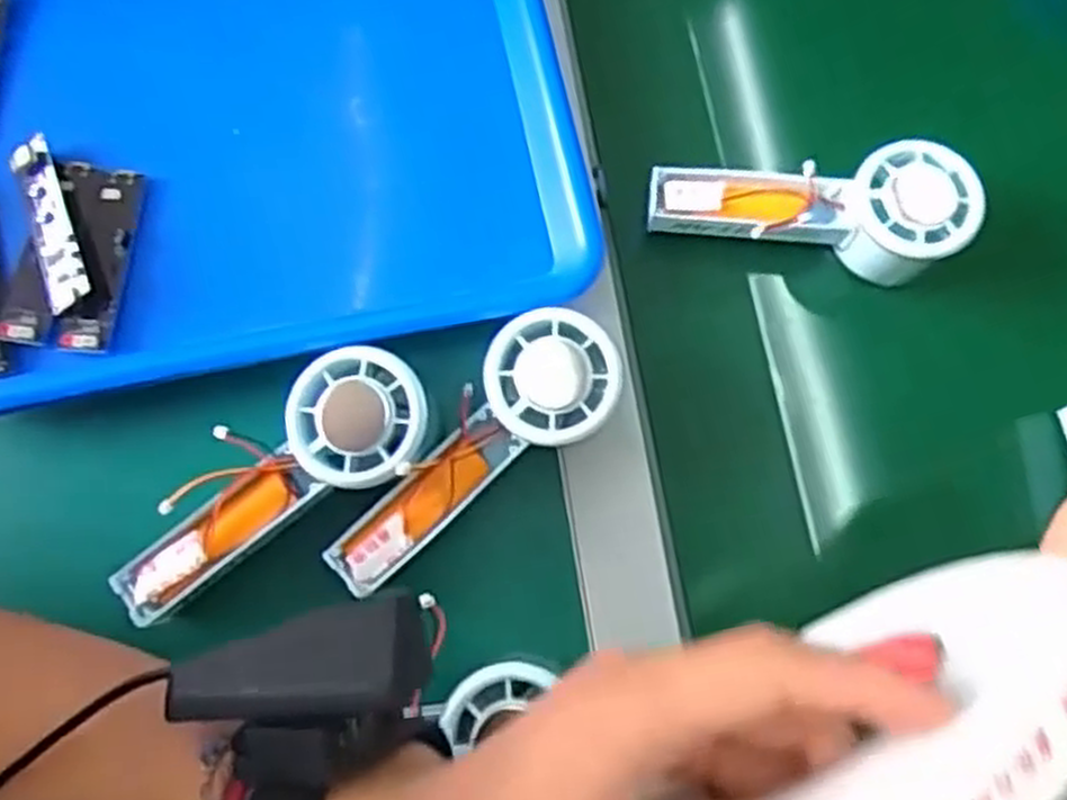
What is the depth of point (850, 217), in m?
0.421
